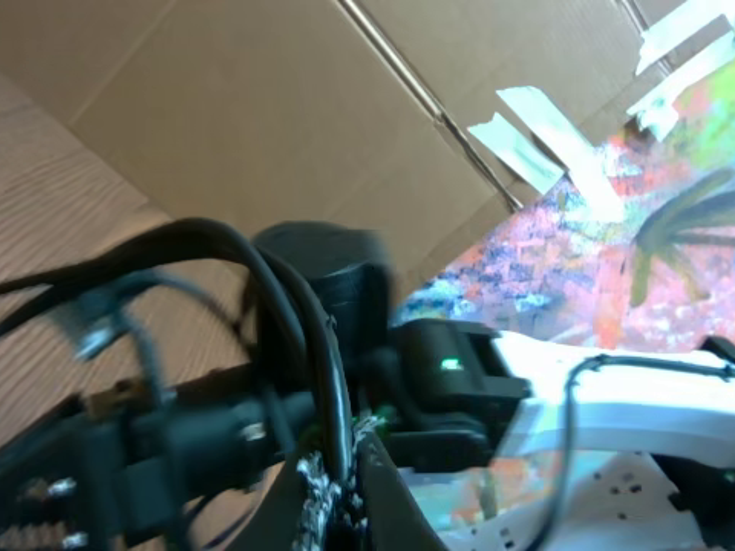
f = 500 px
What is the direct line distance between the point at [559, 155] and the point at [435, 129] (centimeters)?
about 20.6 centimeters
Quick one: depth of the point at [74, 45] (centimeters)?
about 70.5 centimeters
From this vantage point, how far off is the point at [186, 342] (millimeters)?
about 634 millimeters
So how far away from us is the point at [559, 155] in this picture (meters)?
about 0.811 meters
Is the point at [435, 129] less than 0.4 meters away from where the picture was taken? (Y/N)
N
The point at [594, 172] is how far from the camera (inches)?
about 32.4 inches
